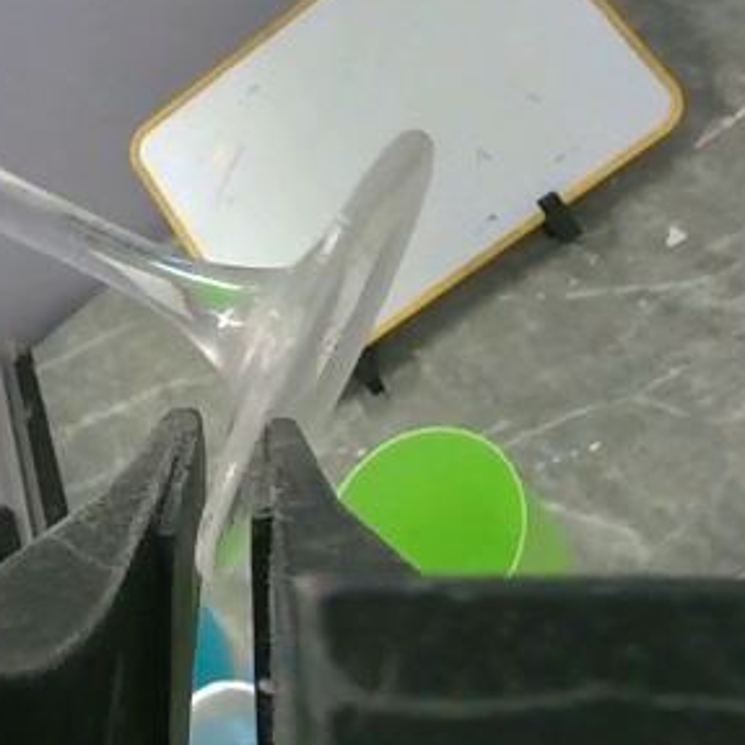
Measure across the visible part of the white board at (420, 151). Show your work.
Physical size ≈ 20.8 cm
Edges: (305, 3), (497, 251)
Apparent size = √((497 - 305)² + (251 - 3)²) = 314 px
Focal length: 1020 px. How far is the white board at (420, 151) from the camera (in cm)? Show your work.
Distance = focal length × physical size / apparent size = 1020 × 20.8 / 314 = 67.6 cm
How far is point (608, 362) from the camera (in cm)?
55.8
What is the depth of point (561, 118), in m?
0.612
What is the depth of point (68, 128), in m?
0.815
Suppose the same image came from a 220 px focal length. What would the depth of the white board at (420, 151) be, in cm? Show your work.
Distance = focal length × physical size / apparent size = 220 × 20.8 / 314 = 14.6 cm
